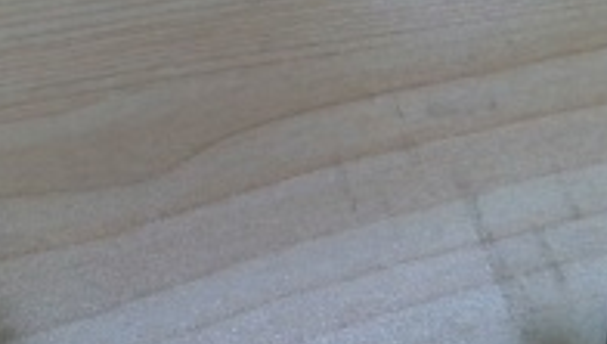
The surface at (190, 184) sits 4.4 inches from the camera.
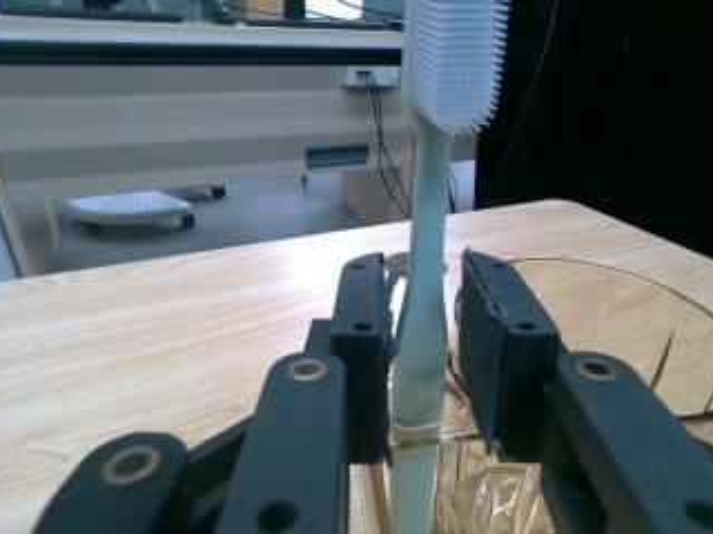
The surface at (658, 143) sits 46.1 inches from the camera.
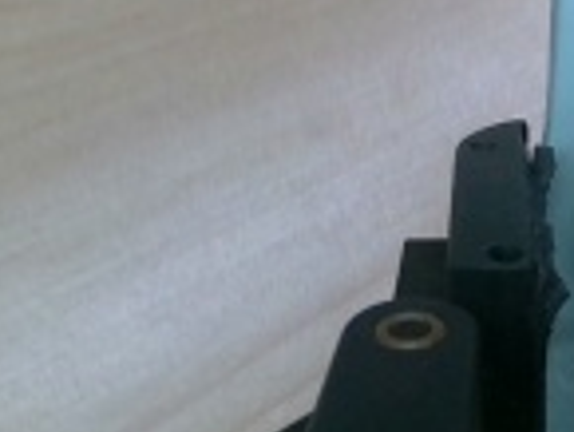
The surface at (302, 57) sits 7.6 inches from the camera.
